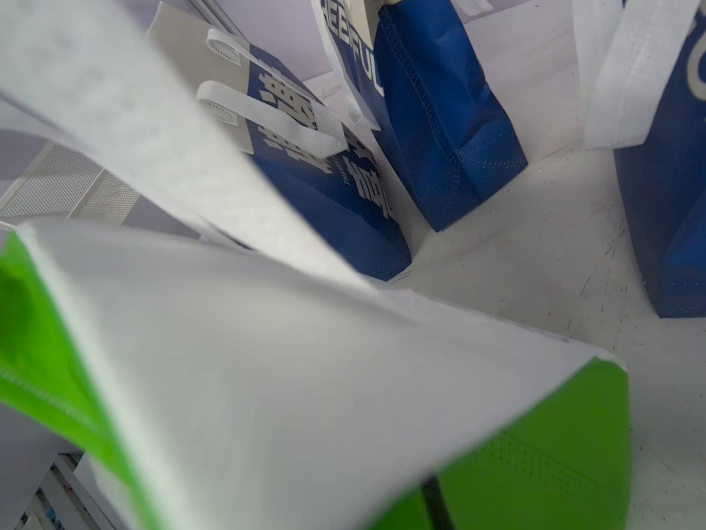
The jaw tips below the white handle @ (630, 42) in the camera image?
Yes
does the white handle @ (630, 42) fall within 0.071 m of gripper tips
No
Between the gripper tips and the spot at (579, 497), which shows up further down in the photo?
The spot at (579, 497)
